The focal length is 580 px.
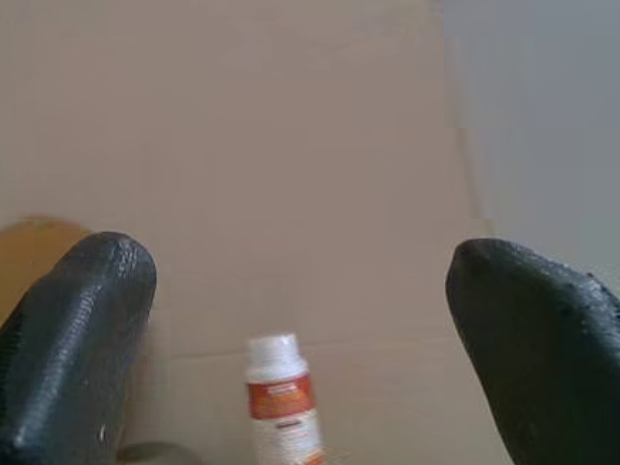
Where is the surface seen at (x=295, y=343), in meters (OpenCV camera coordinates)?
(-0.013, 0.086, 0.457)

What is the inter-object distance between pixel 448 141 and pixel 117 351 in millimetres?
395

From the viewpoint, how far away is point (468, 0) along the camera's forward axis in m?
0.436

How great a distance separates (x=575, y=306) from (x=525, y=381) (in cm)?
1.5

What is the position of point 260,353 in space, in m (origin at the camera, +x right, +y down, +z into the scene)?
(-0.038, 0.091, 0.443)

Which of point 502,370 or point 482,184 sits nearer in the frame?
point 502,370

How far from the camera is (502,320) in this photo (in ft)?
0.287

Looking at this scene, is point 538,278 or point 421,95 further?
point 421,95

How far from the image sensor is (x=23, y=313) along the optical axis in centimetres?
6.9

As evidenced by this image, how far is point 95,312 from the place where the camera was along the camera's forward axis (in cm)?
7.2

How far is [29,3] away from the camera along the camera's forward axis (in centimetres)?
73.1

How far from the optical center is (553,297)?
76 mm

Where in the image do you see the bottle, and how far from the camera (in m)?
[283,433], 0.426 m

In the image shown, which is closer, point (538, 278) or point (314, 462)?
point (538, 278)

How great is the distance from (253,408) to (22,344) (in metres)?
0.393

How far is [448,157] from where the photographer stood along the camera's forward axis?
0.441 metres

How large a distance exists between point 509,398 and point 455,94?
1.254 feet

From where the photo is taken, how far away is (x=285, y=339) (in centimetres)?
45.2
